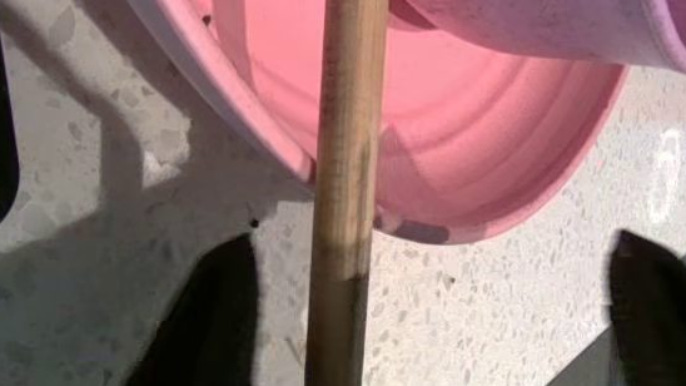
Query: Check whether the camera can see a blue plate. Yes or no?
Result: No
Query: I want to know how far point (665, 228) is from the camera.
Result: About 36.7 cm
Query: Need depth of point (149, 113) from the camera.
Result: About 12.3 cm
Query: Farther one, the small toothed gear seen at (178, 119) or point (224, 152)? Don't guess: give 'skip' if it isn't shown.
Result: skip
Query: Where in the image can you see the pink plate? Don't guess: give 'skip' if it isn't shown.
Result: (482, 140)
